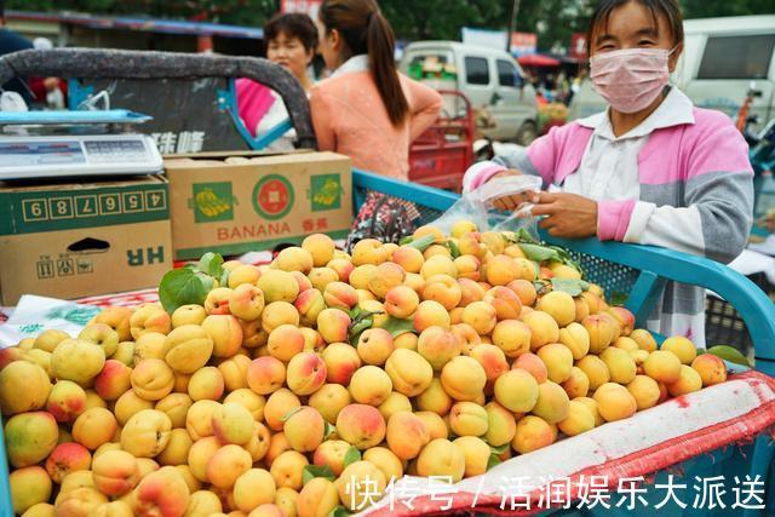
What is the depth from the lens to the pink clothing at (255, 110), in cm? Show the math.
Edges: (252, 80), (252, 136)
Physical size parallel to the image plane ≈ 32.3 cm
Apparent size = 136 - 80 = 56 px
Focal length ≈ 600 px
Distance = focal length · physical size / apparent size = 600 · 32.3 / 56 = 346.1 cm
